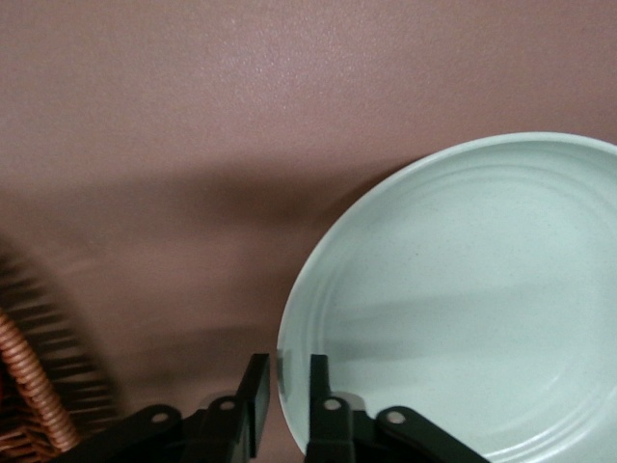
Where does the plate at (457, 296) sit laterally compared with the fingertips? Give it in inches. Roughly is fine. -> About 3 inches right.
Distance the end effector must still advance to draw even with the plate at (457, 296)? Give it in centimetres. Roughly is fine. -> 2 centimetres more.
